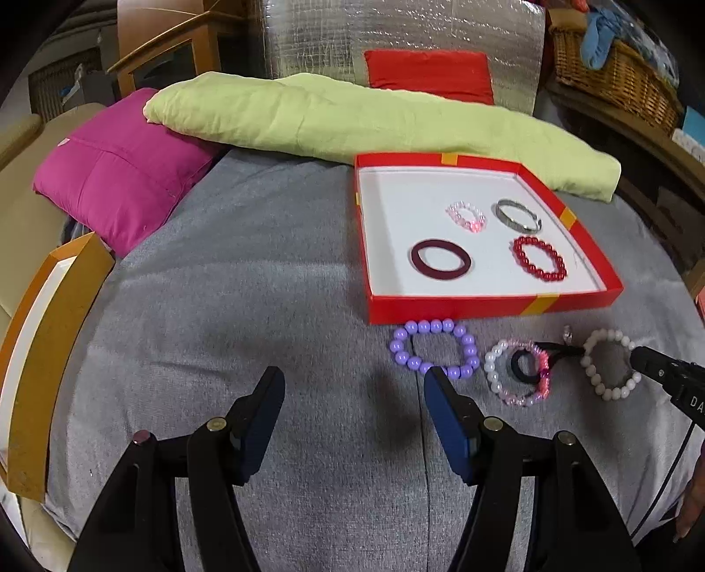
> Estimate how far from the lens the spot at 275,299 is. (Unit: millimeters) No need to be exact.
213 mm.
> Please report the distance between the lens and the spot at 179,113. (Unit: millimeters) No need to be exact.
272 mm.
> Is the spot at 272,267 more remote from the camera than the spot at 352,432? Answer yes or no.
Yes.
